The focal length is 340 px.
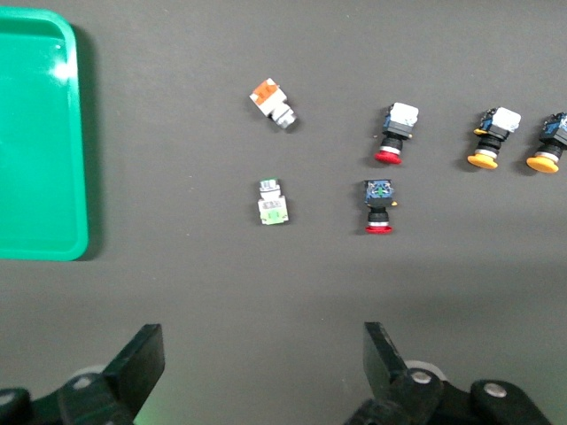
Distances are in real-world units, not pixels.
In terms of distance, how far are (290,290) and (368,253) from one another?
133mm

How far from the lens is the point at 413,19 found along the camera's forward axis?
45.7 centimetres

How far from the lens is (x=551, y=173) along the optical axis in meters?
0.496

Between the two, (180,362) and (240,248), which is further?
(180,362)

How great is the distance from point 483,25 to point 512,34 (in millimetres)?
43

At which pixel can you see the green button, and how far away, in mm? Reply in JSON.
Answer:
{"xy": [273, 203], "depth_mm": 476}

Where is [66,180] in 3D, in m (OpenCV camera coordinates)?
(-0.319, -0.052, 0.493)

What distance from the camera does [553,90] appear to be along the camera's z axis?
0.475 metres

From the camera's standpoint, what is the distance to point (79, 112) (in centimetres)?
44.9

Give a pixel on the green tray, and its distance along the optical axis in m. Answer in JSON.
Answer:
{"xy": [78, 178], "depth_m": 0.465}

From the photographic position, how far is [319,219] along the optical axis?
1.669ft

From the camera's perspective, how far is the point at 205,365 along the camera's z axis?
553mm

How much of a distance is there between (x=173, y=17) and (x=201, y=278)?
0.369 metres

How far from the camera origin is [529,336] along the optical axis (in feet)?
1.786

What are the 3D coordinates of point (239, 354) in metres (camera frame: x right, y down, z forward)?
(-0.075, 0.222, 0.549)

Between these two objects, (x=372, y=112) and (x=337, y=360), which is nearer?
(x=372, y=112)

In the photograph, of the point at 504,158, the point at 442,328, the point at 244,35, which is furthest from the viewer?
the point at 442,328

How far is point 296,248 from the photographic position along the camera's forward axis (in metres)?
0.517

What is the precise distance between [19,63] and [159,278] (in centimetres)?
35.3
